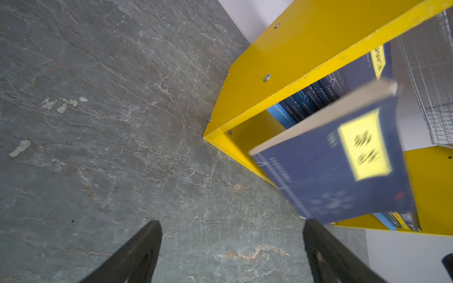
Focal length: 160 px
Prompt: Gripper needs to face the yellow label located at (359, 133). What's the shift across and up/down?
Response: Roughly 4.8 inches to the right and 1.1 inches up.

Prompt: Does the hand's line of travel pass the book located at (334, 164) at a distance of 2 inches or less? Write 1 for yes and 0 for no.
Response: 0

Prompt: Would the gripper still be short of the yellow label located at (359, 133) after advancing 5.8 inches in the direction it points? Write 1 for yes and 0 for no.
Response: 0

